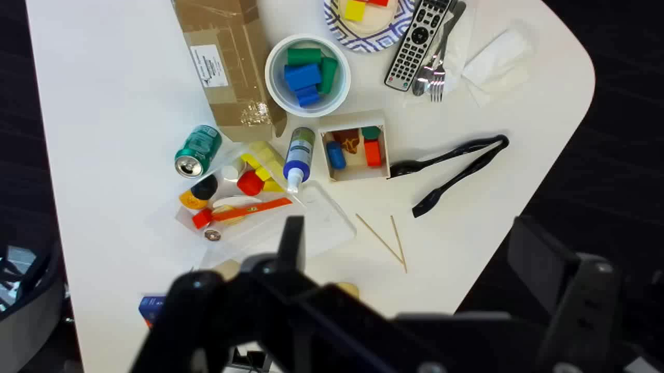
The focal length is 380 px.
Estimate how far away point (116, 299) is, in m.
1.18
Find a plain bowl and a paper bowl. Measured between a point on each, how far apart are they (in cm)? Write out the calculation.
Plain bowl: pixel (285, 98), depth ≈ 70.3 cm
Paper bowl: pixel (363, 42), depth ≈ 68.3 cm
Difference in the image plane ≈ 17.2 cm
Depth difference = 70.3 − 68.3 = 2.0 cm
Total distance = √(difference in the image plane² + depth difference²) = √(17.2² + 2.0²) = 17.3 cm
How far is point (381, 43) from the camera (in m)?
0.68
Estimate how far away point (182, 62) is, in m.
0.73
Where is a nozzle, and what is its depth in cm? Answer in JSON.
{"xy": [295, 181], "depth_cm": 67.8}
